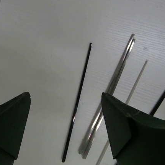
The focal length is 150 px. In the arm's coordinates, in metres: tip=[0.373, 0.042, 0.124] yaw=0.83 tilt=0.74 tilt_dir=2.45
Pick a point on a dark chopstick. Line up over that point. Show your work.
Dark chopstick: at (77, 100)
Where the gripper would land: (70, 79)
Gap right in the picture ≈ 0.012 m
Gap up in the picture ≈ -0.039 m
Picture right, in the arm's axes = (cos(yaw), sin(yaw)) = (cos(0.83), sin(0.83)) = (0.675, 0.738)
Picture up, in the arm's axes = (-sin(yaw), cos(yaw)) = (-0.738, 0.675)
Move = gap right × picture right + gap up × picture up = 0.012 × (0.675, 0.738) + (-0.039) × (-0.738, 0.675) = (0.037, -0.017) m
Target = tip + move = (0.373, 0.042) + (0.037, -0.017) = (0.410, 0.025) m
Length of the move = √(0.037² + (-0.017)²) = 0.041 m
Lined up before moving (within 0.02 m)? 0.041 ≥ 0.02, so no
